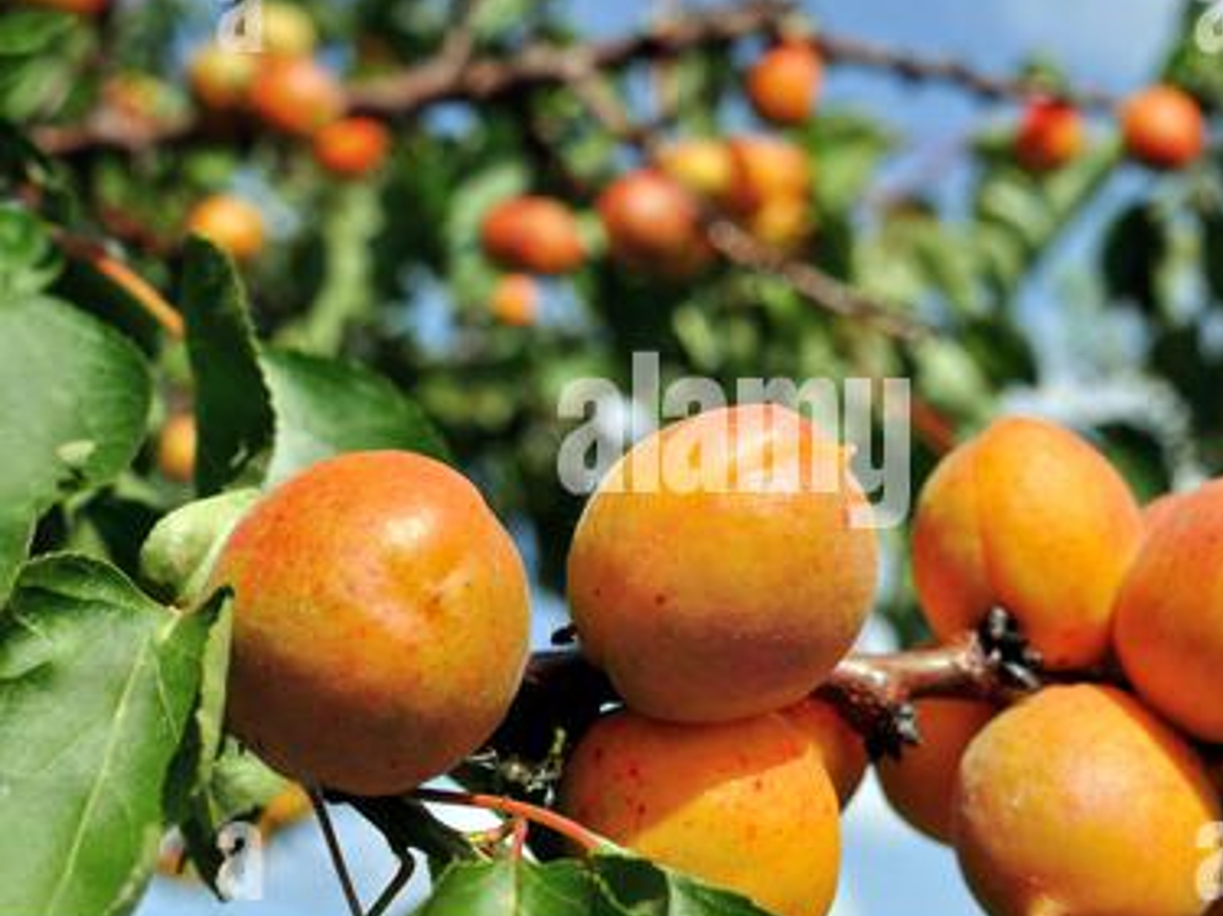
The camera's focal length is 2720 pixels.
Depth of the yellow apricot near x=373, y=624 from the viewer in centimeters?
37.5 cm.

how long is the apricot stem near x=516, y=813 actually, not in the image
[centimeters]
2.8 cm.

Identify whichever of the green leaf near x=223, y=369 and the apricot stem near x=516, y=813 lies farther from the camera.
The green leaf.

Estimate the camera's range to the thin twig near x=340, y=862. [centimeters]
39.2 cm.

